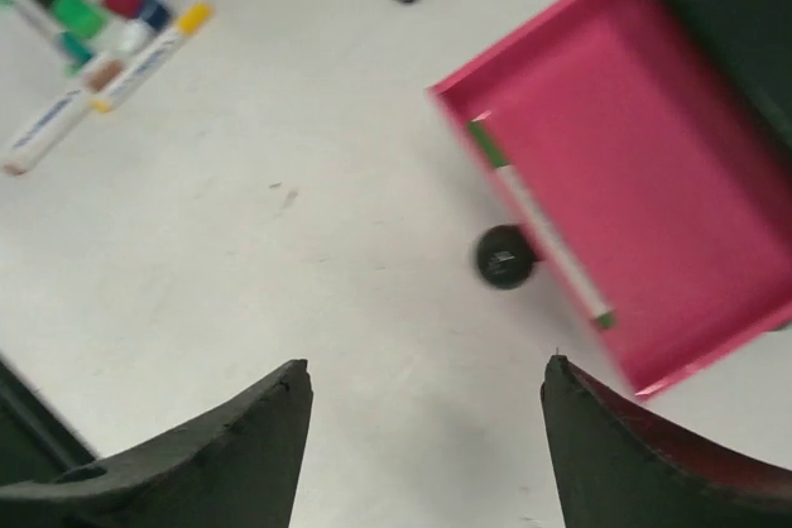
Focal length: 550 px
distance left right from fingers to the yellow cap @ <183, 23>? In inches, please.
Left: 7.9 inches.
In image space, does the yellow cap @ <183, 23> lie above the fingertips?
Yes.
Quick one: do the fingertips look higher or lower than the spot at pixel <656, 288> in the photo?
Lower.
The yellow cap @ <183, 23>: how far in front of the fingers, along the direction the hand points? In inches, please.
14.8 inches.
